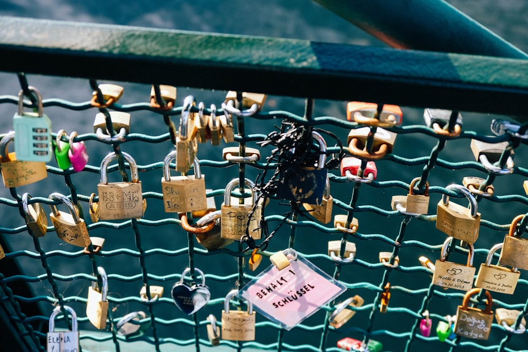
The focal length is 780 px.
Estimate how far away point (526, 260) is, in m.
0.79
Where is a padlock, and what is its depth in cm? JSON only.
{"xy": [186, 138], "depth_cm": 69.2}
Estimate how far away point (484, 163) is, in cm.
73.1
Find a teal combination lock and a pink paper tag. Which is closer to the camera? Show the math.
Teal combination lock: at (32, 132), depth ≈ 67.5 cm
Pink paper tag: at (292, 292), depth ≈ 82.5 cm
Compare the depths: 67.5 < 82.5
Answer: teal combination lock
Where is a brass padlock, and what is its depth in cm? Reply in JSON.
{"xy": [120, 192], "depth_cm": 77.8}
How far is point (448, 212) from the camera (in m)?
0.77
